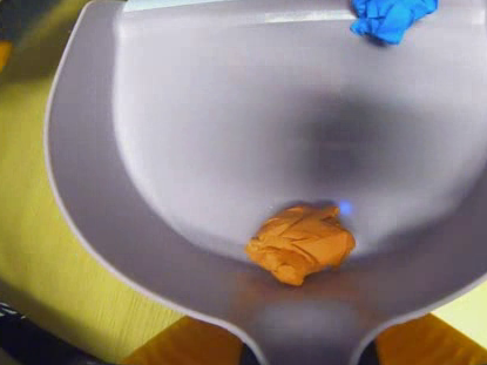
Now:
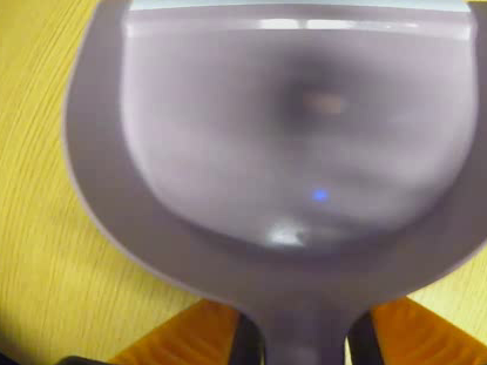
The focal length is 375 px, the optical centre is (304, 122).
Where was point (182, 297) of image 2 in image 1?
[107, 354]
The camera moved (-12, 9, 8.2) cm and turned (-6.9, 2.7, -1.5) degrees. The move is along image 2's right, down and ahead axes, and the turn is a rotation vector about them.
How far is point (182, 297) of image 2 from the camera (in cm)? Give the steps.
Match in image 1: (107, 354)
Lens distortion: too large to triangulate
Estimated depth ~ 15.4 cm
